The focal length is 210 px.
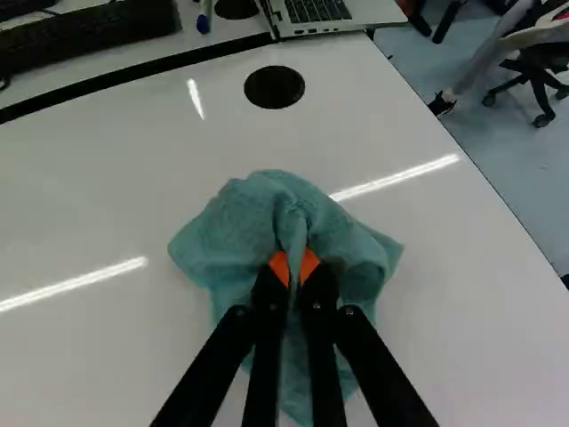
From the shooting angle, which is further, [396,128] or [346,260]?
[396,128]

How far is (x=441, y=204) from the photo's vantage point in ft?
0.79

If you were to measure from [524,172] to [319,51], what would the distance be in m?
1.52

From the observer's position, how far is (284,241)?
158mm

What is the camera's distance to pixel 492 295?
20.3 centimetres

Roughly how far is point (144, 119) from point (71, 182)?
0.12m

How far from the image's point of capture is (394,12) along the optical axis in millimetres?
355

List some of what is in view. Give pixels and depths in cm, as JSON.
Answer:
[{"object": "laptop", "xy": [324, 13], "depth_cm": 34.8}, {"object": "green towel", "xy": [244, 219], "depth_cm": 17.4}]

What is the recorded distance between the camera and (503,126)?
128.6cm

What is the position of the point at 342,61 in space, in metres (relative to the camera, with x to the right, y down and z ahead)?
(0.078, -0.248, 0.330)

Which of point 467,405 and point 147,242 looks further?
point 147,242

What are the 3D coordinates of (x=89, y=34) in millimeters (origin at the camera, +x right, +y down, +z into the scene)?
(-319, -292, 316)

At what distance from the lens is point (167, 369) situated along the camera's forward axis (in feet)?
0.59

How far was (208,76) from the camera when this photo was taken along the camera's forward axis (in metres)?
0.32

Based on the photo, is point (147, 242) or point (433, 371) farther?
point (147, 242)

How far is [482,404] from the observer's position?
0.558ft

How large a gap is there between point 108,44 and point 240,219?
420 mm

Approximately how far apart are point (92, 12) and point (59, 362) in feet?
1.73
